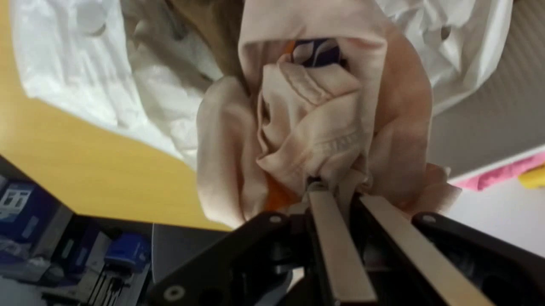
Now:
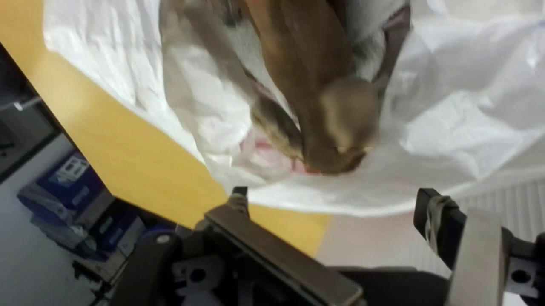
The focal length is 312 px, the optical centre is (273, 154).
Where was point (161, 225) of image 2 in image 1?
[127, 234]
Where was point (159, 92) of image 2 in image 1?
[138, 111]
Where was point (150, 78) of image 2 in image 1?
[127, 101]
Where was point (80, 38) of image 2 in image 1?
[59, 81]
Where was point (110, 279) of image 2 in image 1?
[88, 299]
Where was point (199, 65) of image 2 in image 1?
[163, 81]
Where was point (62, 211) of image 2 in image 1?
[15, 248]
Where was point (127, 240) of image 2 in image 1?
[95, 257]
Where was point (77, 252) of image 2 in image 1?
[43, 283]
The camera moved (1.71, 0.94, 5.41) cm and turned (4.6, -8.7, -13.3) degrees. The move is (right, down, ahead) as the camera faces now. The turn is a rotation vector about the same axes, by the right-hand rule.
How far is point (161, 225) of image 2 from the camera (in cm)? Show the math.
Same point in image 1: (127, 234)
Lens distortion: small
With the camera's turn undone = (127, 234) rotated by (-4.6, 8.7, 13.3) degrees = (162, 226)
Parallax in x = 162 - 161 = 1 px, too small to triangulate
Depth by eye ≈ 464.5 cm
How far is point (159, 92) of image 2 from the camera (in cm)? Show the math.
Same point in image 1: (138, 111)
Lens distortion: small
With the camera's turn undone = (138, 111) rotated by (-4.6, 8.7, 13.3) degrees = (202, 115)
Parallax in x = 202 - 159 = 43 px
Pixels from centre = 202 - 273 = -71 px
Depth = (focal length × move right - pixels from centre × move ahead) / parallax = (312 × 1.71 - (-71) × 5.41) / 43 = (533.52 - (-384.11)) / 43 = 917.63 / 43 = 21.3 cm
